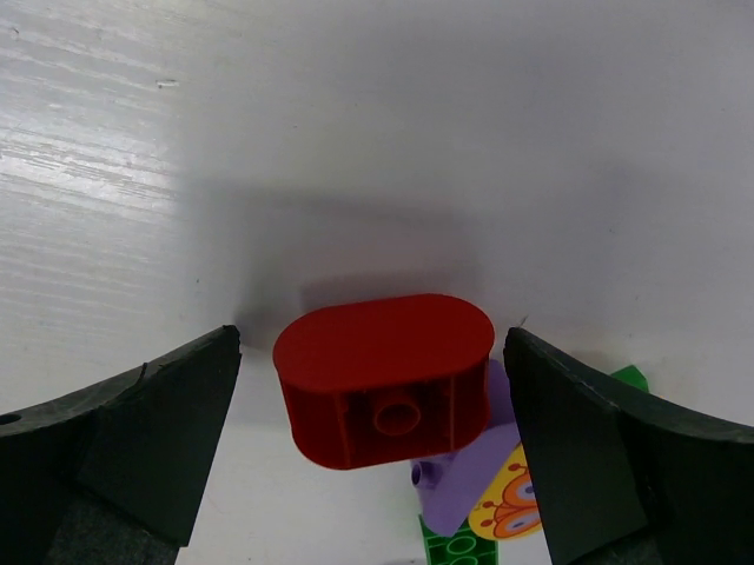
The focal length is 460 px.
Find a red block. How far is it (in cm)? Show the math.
Pixel: (383, 377)
Edges: (285, 396), (486, 364)
Size in pixels = sqrt((486 - 285)**2 + (396 - 364)**2) = 204 px
Physical size ~ 5.7 cm
Distance = focal length * physical size / size in pixels = 460 * 5.7 / 204 = 12.9 cm
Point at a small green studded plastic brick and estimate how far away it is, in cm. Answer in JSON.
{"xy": [464, 547], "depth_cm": 20.2}
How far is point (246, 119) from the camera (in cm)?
12.0
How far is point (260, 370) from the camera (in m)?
0.161
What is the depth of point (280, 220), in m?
0.135
